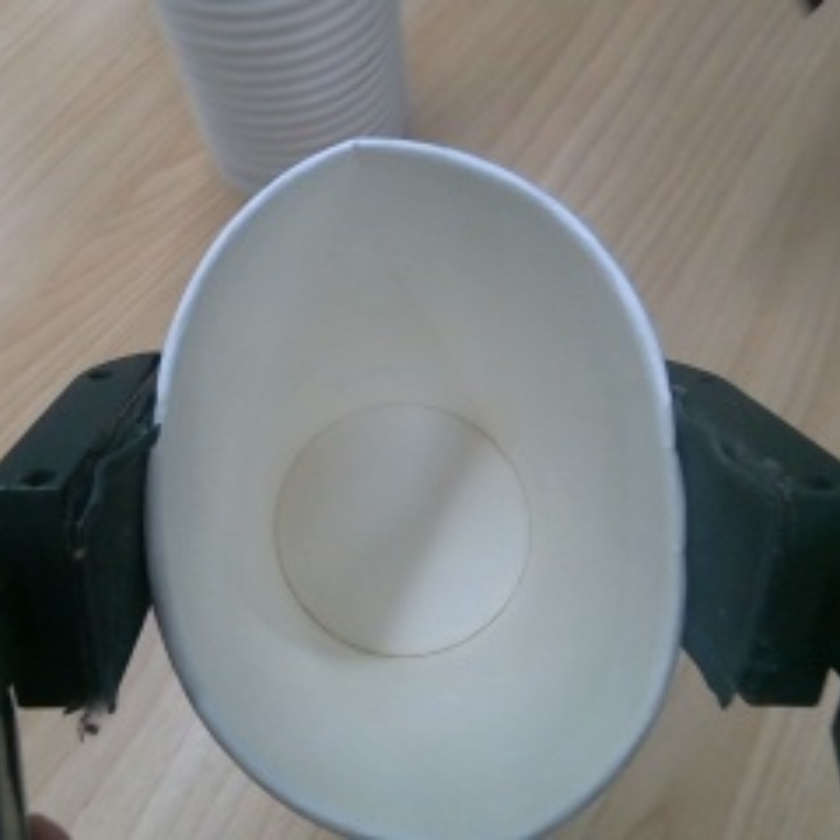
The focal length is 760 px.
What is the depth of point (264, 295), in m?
0.11
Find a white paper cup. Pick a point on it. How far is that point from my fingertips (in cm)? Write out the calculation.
Where the fingertips would meet: pixel (411, 470), depth ~ 11.4 cm
White paper cup: pixel (414, 502), depth ~ 14.0 cm
Ahead = object depth - fingertip depth = 14.0 - 11.4 = 2.6 cm
Right of the fingertips ~ 0.3 cm
Down from the fingertips ~ 0.8 cm
Straight-line distance = sqrt(ahead**2 + right**2 + down**2) = sqrt(2.6**2 + 0.3**2 + 0.8**2) = 2.7 cm
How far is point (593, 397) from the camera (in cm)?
10.8
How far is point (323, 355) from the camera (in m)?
0.13
